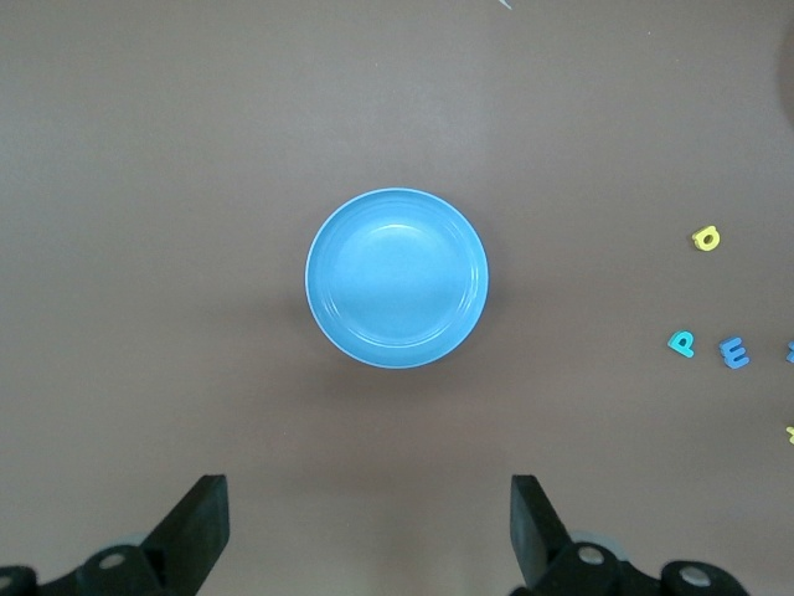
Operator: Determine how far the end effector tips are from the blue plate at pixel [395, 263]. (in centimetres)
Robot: 38.4 centimeters
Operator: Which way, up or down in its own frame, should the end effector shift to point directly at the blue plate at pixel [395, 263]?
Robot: up
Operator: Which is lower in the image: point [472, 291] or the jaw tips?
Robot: the jaw tips
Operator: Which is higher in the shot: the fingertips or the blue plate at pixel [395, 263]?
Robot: the blue plate at pixel [395, 263]
